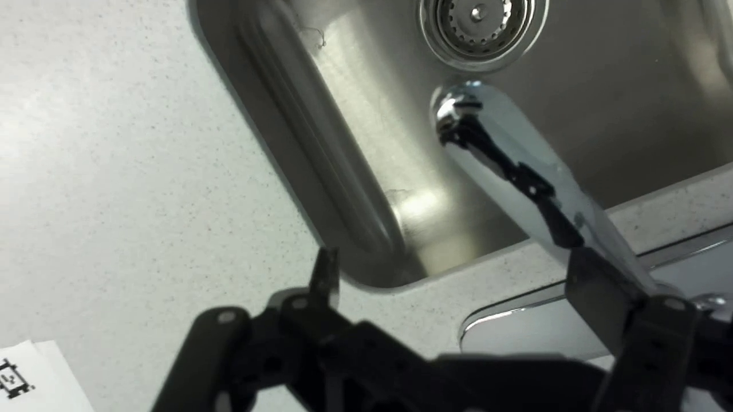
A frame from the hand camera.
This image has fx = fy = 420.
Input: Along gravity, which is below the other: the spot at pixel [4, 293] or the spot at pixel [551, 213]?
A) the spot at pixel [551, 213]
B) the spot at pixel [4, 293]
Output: B
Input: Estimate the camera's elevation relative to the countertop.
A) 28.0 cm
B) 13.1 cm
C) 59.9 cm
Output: A
